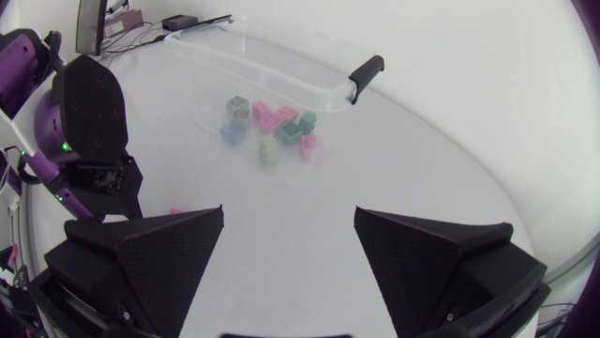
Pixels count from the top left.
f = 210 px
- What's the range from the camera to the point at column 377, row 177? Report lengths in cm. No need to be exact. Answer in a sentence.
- The distance between the lens and the point at column 377, row 177 is 34 cm.
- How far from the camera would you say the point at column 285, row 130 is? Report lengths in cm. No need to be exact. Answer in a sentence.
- The range from the camera to the point at column 285, row 130 is 23 cm.
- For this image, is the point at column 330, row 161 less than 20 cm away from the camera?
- No
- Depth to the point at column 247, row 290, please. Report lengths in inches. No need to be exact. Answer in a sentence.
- Along the camera's viewing axis, the point at column 247, row 290 is 8 in out.
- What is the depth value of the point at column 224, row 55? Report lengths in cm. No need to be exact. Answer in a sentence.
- The range from the camera to the point at column 224, row 55 is 19 cm.
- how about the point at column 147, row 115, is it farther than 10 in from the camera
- Yes
